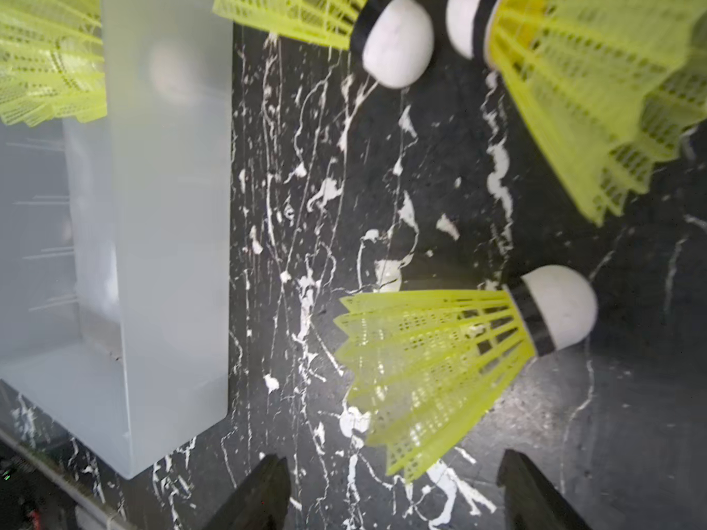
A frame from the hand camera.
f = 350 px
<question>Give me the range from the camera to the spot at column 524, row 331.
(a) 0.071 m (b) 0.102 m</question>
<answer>(b) 0.102 m</answer>
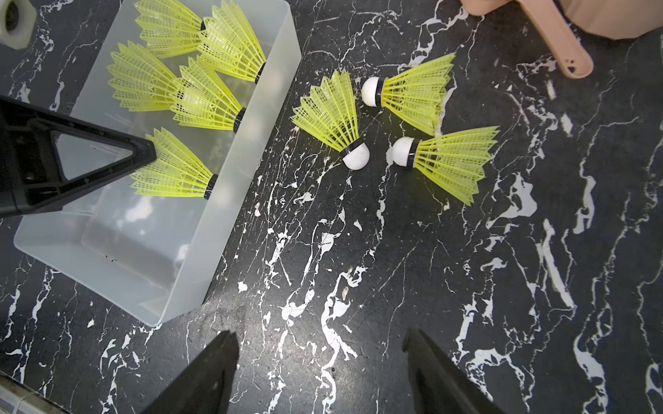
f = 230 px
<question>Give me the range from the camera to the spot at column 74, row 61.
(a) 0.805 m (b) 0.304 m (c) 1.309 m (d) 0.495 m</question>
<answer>(b) 0.304 m</answer>
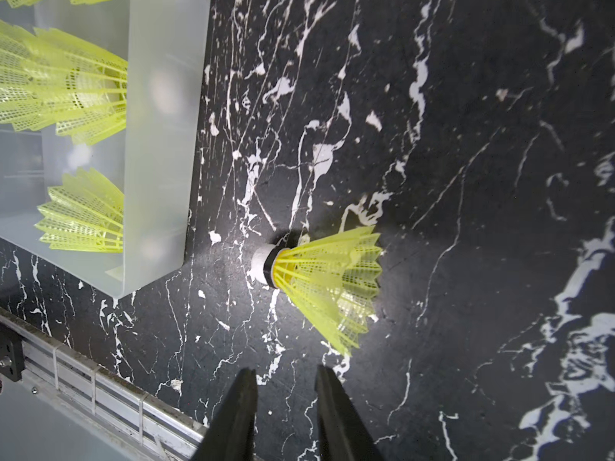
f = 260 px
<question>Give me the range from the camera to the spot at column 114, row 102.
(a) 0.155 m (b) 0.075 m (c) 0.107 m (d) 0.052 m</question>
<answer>(a) 0.155 m</answer>
